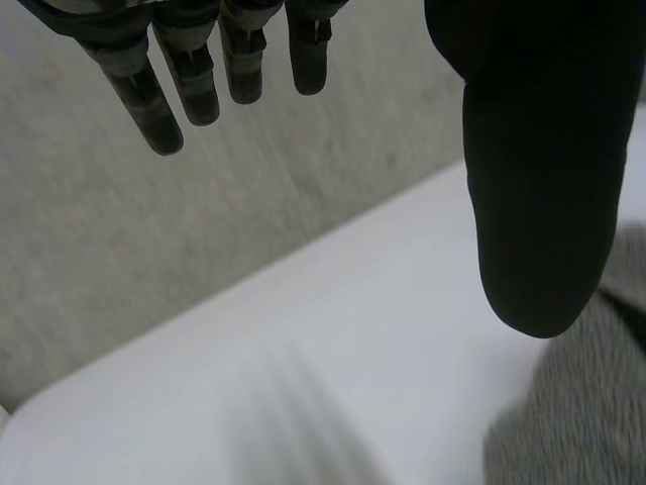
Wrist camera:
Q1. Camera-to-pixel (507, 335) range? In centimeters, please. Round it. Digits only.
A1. 40

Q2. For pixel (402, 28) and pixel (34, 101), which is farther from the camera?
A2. pixel (402, 28)

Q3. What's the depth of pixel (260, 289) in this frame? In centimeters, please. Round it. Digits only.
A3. 67

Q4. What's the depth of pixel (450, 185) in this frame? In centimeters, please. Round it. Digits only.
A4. 76

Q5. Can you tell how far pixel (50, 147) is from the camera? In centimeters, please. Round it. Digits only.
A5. 57

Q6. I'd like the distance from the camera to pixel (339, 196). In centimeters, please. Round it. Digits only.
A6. 77

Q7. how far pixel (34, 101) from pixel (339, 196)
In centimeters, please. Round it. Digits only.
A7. 50

